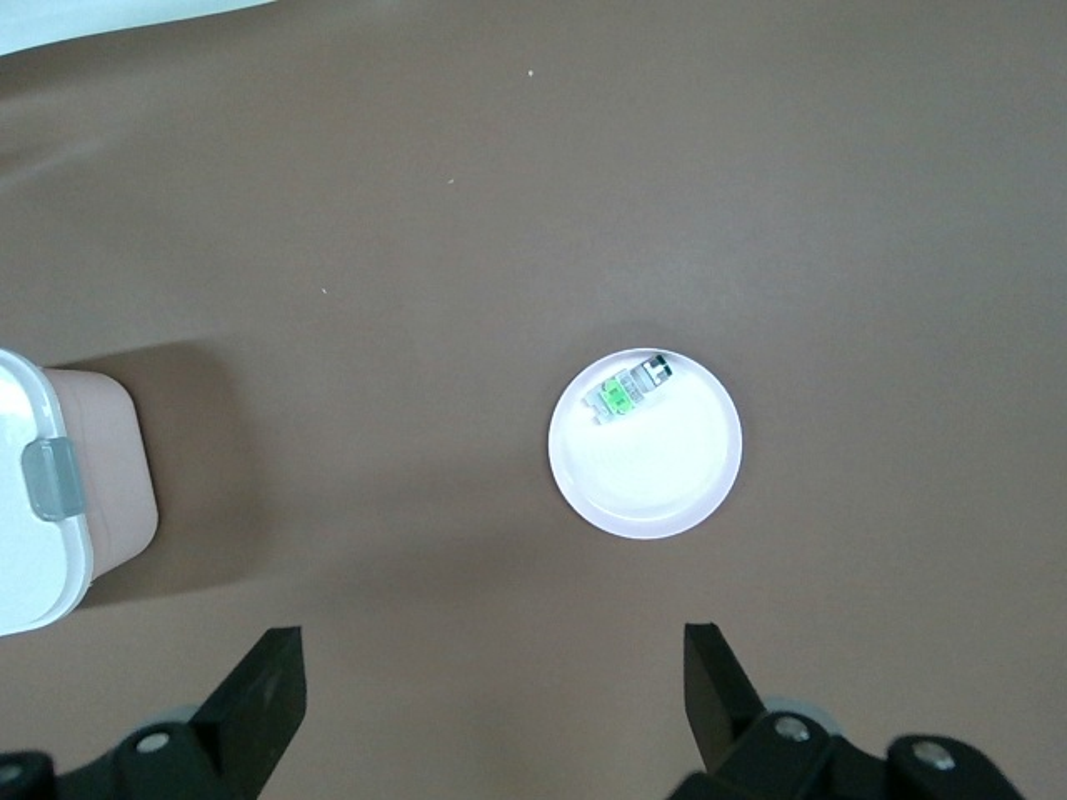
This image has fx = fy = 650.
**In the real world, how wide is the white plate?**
7.2 in

